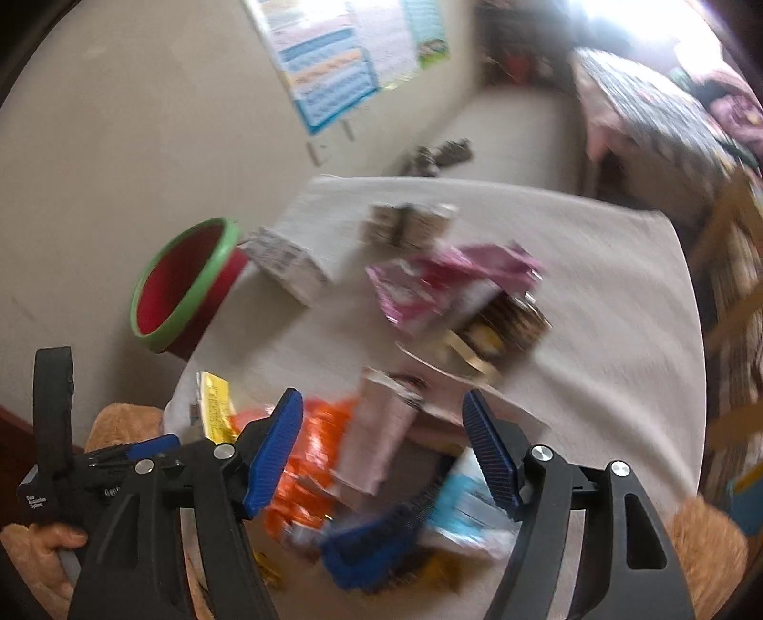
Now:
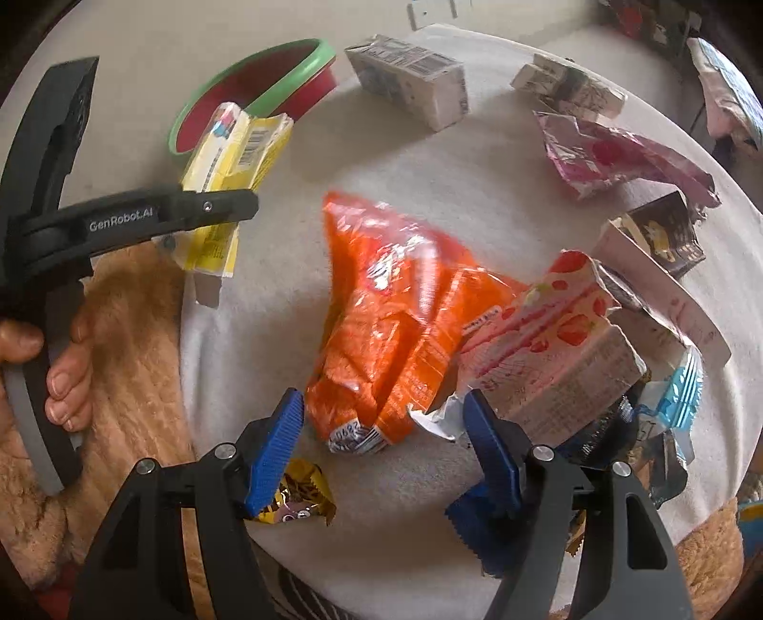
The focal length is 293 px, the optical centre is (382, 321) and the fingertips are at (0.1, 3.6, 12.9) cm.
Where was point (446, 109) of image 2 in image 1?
[309, 289]
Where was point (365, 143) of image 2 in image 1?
[261, 328]
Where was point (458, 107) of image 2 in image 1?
[318, 283]
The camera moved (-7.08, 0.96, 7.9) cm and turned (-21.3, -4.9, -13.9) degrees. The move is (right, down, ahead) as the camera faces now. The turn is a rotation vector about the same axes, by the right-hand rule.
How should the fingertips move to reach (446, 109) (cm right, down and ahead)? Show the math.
Same point in image 1: (309, 289)
Lens distortion: too large to triangulate
Depth: about 16.3 cm
Right of the camera: about 4.5 cm
Down from the camera: about -15.0 cm
From the fingertips = (right, down, depth) - fingertips = (4.5, -15.0, 16.3) - (0.1, 3.6, 12.9) = (4.4, -18.6, 3.4) cm
Is that point where the fingertips would close? no
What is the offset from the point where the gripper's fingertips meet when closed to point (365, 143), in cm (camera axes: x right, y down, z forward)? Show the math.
Same point in image 1: (261, 328)
Lens distortion: too large to triangulate
Depth: about 19.1 cm
Right of the camera: about -1.3 cm
Down from the camera: about -13.4 cm
From the fingertips = (right, down, depth) - fingertips = (-1.3, -13.4, 19.1) - (0.1, 3.6, 12.9) = (-1.4, -17.0, 6.2) cm
Is that point where the fingertips would close? no
